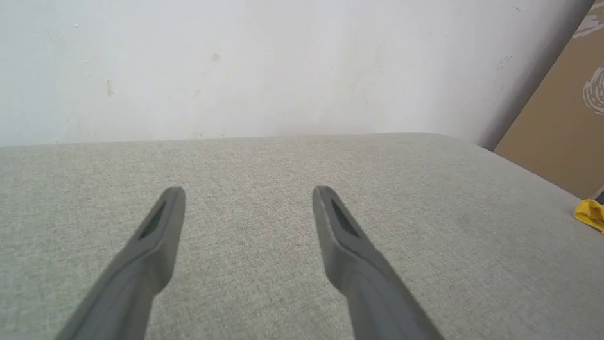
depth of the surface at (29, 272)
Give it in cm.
Looks like 12.6 centimeters.
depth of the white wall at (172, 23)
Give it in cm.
Looks like 33.8 centimeters.
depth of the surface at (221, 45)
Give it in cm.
Looks like 38.6 centimeters.
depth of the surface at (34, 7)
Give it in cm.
Looks like 25.7 centimeters.
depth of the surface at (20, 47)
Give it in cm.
Looks like 26.9 centimeters.
